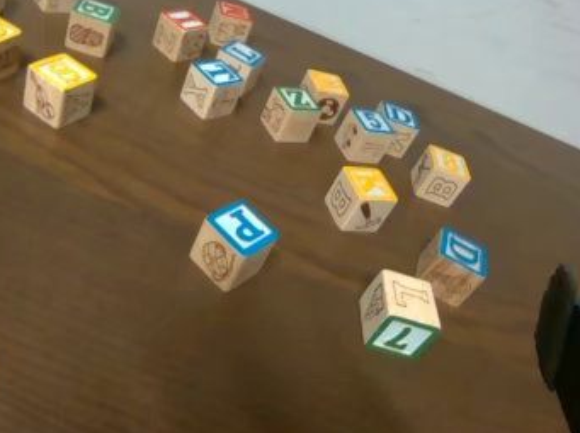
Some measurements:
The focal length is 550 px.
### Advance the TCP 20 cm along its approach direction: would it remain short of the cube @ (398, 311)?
nope

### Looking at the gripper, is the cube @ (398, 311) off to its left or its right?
For the cube @ (398, 311), it's right.

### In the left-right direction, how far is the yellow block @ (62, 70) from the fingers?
Close to 11.5 cm left.

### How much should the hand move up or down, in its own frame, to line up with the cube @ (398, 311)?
It's 11.2 cm down in the gripper's frame.

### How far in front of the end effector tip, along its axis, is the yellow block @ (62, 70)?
Approx. 25.1 cm.

